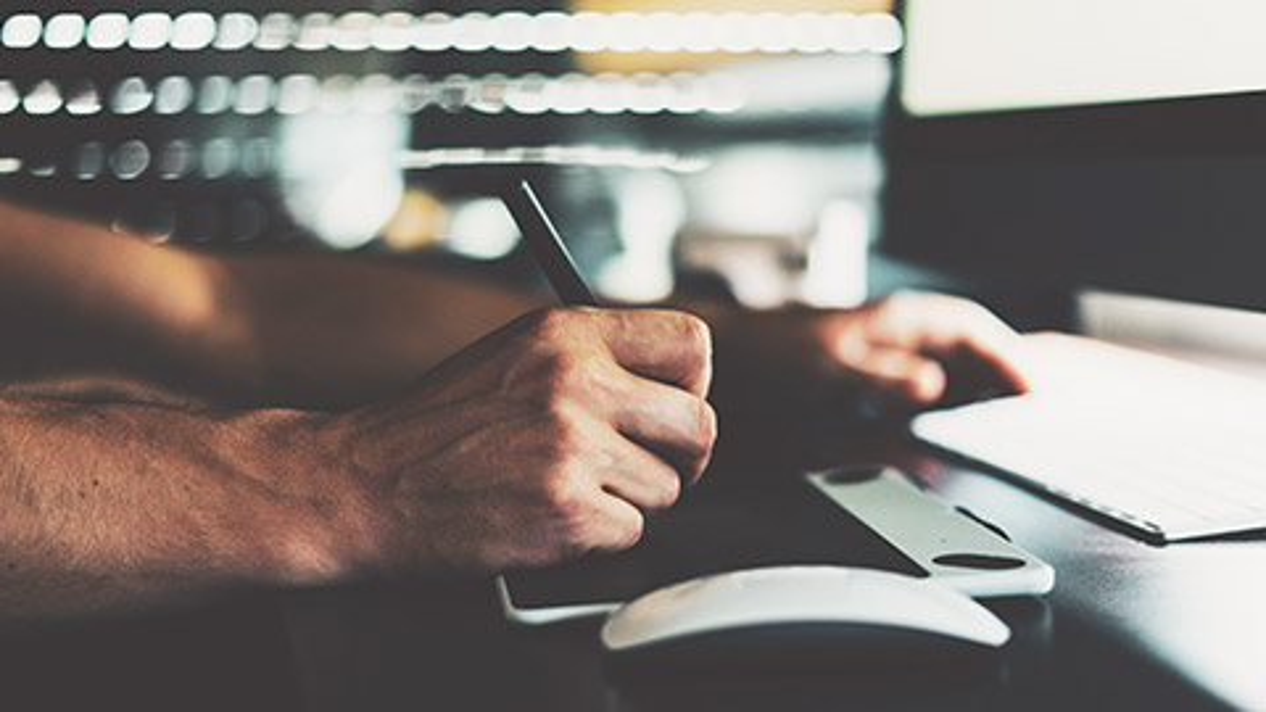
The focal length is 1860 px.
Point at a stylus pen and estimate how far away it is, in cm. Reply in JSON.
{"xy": [547, 246], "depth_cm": 66.3}
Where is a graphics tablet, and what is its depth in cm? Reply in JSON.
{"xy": [787, 536], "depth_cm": 60.5}
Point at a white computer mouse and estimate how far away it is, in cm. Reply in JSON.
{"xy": [803, 605], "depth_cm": 48.9}
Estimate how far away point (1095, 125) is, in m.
0.736
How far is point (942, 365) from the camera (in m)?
0.856
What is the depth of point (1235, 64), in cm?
64.0
